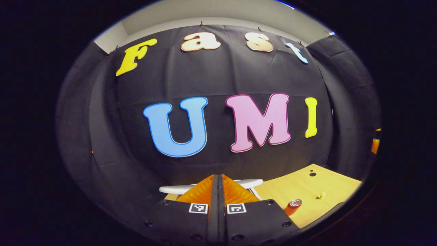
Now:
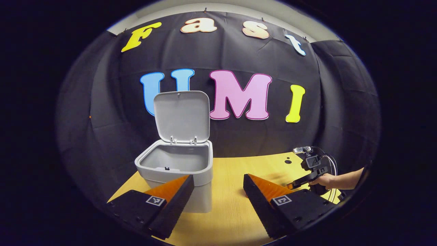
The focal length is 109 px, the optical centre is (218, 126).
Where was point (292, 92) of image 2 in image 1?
[307, 106]
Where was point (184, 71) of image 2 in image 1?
[195, 101]
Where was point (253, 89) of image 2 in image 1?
[273, 112]
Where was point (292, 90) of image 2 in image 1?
[307, 104]
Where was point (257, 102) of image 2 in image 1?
[279, 125]
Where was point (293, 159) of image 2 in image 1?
[317, 170]
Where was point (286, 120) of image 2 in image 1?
[306, 136]
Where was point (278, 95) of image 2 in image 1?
[294, 111]
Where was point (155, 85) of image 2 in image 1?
[162, 120]
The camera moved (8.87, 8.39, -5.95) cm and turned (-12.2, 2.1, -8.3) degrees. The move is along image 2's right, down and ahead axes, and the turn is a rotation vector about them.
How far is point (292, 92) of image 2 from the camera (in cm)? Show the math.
Same point in image 1: (307, 106)
Lens distortion: too large to triangulate
Estimated depth ≈ 56.7 cm
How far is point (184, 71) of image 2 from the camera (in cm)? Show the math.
Same point in image 1: (195, 101)
Lens distortion: too large to triangulate
Estimated depth ≈ 50.3 cm
